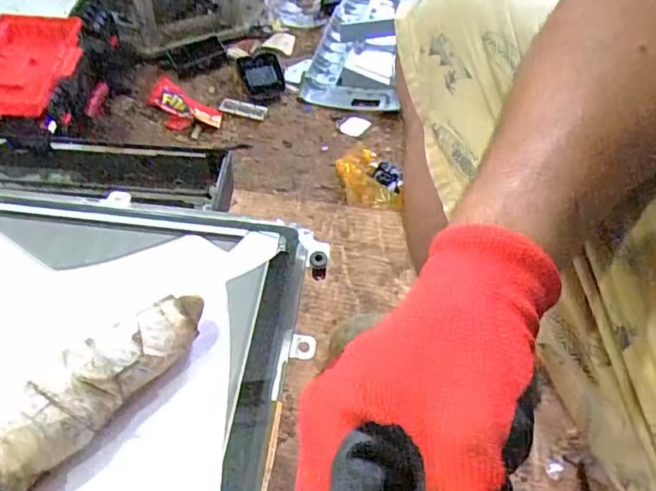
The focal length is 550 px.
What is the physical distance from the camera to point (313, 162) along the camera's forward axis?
35.98 inches

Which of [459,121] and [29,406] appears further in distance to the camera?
[459,121]

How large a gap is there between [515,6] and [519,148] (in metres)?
0.148

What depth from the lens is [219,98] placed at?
40.51 inches

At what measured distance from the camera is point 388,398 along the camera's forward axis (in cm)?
18.8

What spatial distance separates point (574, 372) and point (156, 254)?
279mm

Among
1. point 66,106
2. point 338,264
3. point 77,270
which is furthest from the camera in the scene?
point 66,106

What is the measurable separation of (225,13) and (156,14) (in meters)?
0.133

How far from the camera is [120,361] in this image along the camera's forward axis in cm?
28.1

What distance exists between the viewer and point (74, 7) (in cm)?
95.9

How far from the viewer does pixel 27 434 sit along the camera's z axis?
0.841 ft

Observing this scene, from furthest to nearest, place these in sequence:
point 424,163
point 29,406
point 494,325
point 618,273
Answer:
point 424,163, point 618,273, point 29,406, point 494,325

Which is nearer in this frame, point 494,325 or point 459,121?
point 494,325

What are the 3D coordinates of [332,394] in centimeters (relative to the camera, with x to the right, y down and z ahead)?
(0.2, 5.3, 19.3)

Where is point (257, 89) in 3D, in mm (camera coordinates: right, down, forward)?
(-131, -289, 1017)

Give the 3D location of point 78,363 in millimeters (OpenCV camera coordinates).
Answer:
(-126, 59, 276)

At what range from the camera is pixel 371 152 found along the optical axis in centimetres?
91.8

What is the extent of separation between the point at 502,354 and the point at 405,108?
271 millimetres

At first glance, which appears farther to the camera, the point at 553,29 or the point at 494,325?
the point at 553,29

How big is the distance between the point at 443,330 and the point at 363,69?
0.889 m

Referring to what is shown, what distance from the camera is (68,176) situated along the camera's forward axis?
46.4 cm

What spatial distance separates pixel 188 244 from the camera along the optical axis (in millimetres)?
361

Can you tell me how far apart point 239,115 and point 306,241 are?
0.682 m
